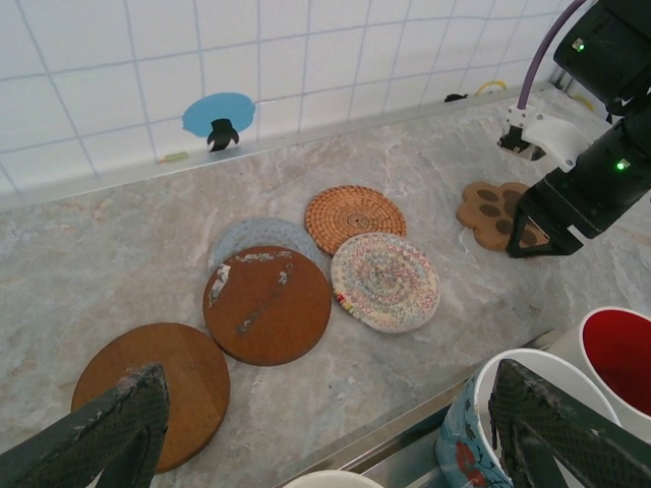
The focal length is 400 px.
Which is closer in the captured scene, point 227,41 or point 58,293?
point 58,293

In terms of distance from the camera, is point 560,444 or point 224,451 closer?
point 560,444

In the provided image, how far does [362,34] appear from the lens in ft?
1.62

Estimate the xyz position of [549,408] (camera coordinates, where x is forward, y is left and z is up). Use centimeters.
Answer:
(7.0, -4.0, -2.9)

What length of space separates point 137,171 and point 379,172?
0.944ft

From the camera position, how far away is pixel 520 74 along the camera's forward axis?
0.69m

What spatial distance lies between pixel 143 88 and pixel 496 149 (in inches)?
17.59

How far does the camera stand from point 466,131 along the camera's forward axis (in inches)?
22.26

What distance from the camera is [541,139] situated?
1.163ft

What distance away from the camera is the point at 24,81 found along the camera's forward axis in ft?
1.20

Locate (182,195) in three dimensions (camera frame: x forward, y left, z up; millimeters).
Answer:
(431, 153, 54)

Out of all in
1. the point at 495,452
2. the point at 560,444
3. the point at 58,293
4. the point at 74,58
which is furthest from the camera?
the point at 74,58

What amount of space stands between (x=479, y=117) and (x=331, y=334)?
1.416 feet

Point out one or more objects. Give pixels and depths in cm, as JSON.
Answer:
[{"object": "blue cup", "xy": [464, 439], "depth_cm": 22.0}]

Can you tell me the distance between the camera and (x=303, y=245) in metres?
0.40

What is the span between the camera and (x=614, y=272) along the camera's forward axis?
1.384 ft

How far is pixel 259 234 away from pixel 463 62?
440mm

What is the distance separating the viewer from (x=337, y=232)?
1.352 ft
